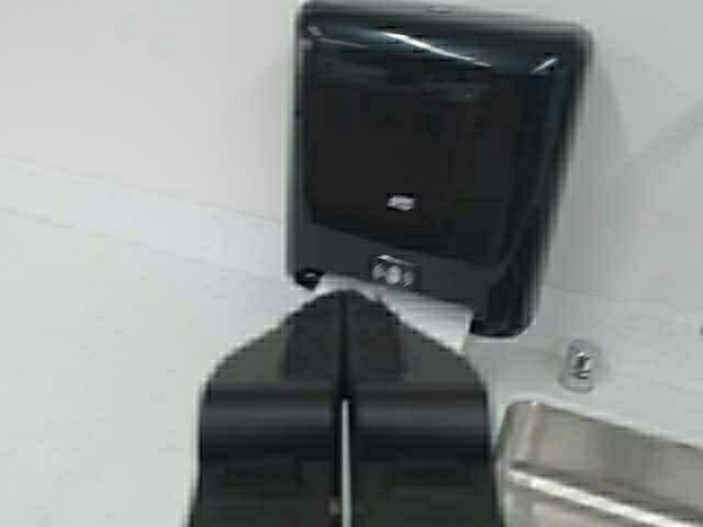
Operator: Roughly how far is the spot at pixel (615,311) from the spot at pixel (470,299) in the actual scene? Spell it out.
Robot: nine inches
Operator: In this picture, how far from the camera is the spot at pixel (615,311)? Spell it out.
Robot: thirty-five inches
Operator: Which is further off, the spot at pixel (509,243) or the spot at pixel (191,133)?
Robot: the spot at pixel (191,133)
